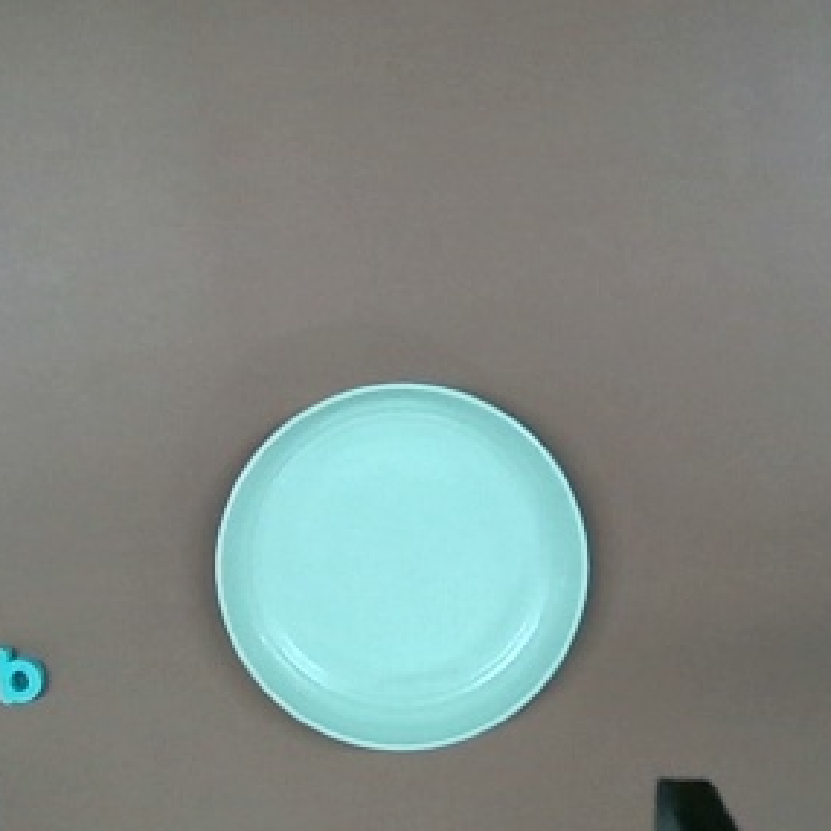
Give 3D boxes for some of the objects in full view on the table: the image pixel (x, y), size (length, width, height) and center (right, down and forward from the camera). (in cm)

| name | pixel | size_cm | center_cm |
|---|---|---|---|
| turquoise plate | [399, 565] | [19.6, 19.4, 1.7] | [-0.7, 8.2, 61.9] |

